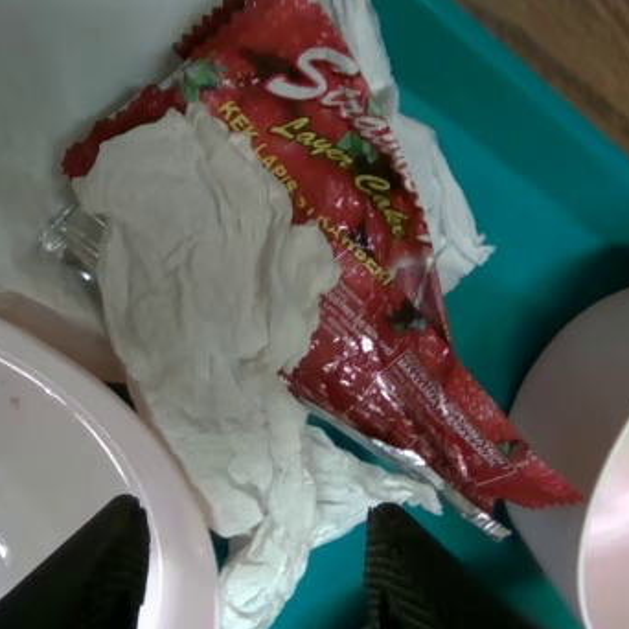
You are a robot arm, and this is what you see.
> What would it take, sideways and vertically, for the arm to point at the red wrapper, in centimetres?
0.2 right, then 6.4 up
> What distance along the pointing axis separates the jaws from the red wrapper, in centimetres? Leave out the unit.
5.7
